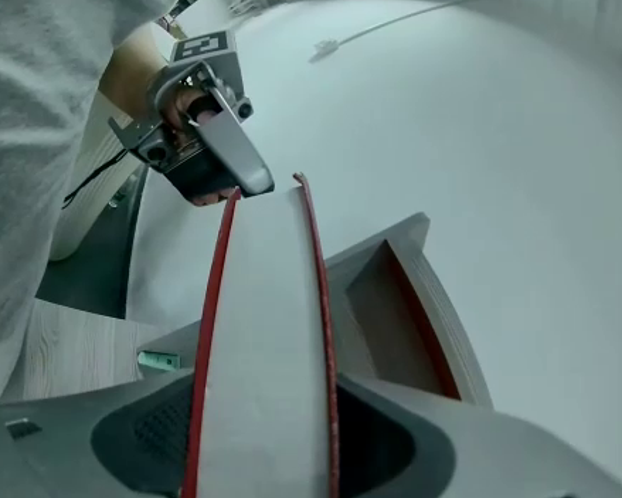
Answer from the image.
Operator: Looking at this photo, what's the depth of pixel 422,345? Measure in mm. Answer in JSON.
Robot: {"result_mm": 307}
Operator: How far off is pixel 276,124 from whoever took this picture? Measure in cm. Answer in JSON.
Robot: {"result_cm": 69.6}
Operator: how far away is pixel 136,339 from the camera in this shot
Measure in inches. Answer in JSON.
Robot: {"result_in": 14.1}
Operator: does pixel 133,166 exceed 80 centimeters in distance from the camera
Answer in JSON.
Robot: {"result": false}
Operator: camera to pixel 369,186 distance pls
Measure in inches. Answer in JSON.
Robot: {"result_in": 18.2}
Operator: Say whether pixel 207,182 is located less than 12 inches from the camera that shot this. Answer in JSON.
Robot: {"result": true}
